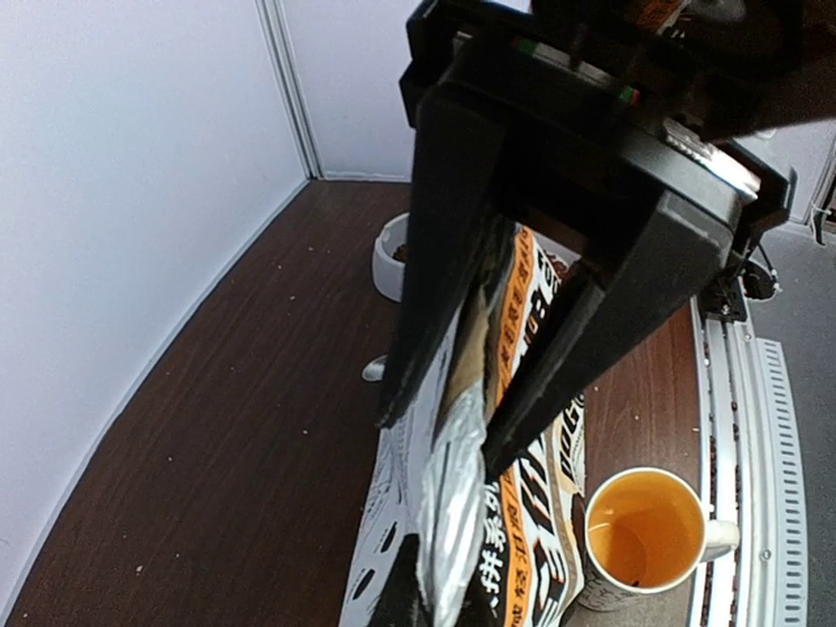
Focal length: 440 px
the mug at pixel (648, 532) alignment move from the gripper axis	Right 18 cm / down 20 cm.
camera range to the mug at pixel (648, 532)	31 cm.
